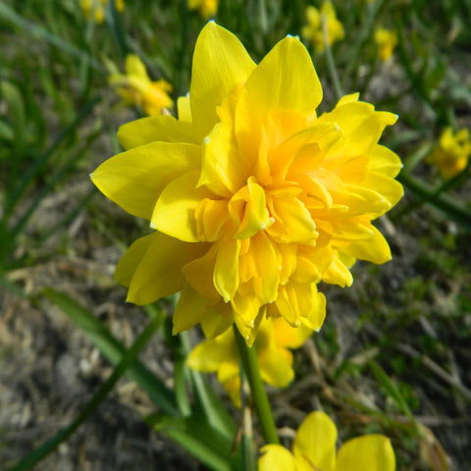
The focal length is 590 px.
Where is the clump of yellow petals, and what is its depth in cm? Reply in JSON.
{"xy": [250, 189], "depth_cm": 11.7}
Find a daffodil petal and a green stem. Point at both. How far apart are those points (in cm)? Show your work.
Daffodil petal: at (277, 90), depth ≈ 12.0 cm
Green stem: at (256, 388), depth ≈ 13.7 cm
Offset across the image ≈ 6.5 cm
Depth offset = 13.7 − 12.0 = 1.7 cm
Straight-line distance = √(offset across the image² + depth offset²) = √(6.5² + 1.7²) = 6.7 cm
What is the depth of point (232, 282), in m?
0.12
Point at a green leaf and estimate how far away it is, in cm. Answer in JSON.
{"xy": [115, 349], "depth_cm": 17.6}
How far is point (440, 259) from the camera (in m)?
0.24
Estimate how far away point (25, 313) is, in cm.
23.5
